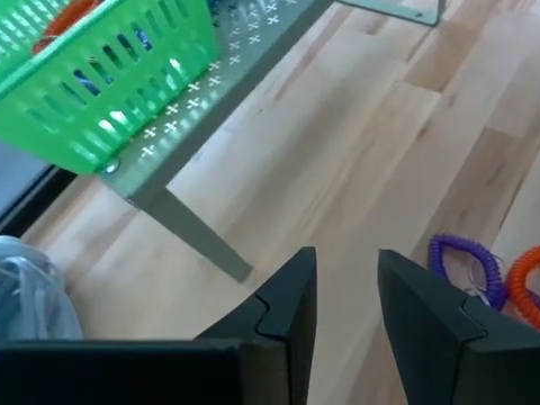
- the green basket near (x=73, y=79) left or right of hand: Left.
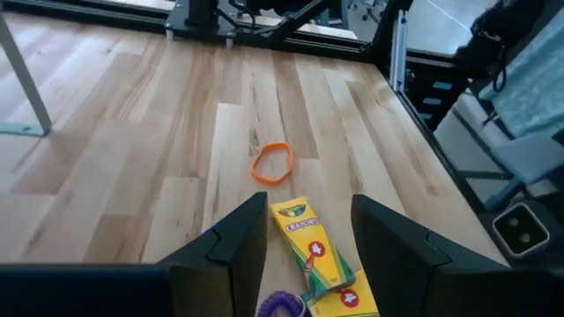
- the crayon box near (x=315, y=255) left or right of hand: Right.
